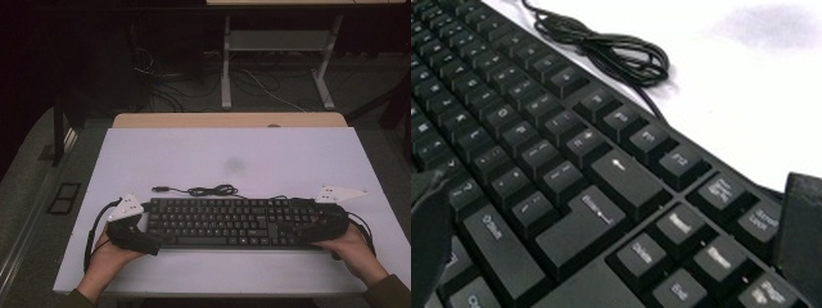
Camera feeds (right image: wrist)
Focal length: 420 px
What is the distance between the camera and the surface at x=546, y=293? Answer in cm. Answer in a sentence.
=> The distance between the camera and the surface at x=546, y=293 comes out to 15.3 centimetres.
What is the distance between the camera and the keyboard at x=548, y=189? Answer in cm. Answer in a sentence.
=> The distance between the camera and the keyboard at x=548, y=189 comes out to 18.1 centimetres.
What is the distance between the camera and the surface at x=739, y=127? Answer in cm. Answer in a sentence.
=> The distance between the camera and the surface at x=739, y=127 comes out to 22.1 centimetres.
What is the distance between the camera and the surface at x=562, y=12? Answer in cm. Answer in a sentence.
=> The distance between the camera and the surface at x=562, y=12 comes out to 32.8 centimetres.
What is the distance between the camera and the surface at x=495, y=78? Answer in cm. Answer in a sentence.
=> The distance between the camera and the surface at x=495, y=78 comes out to 23.8 centimetres.
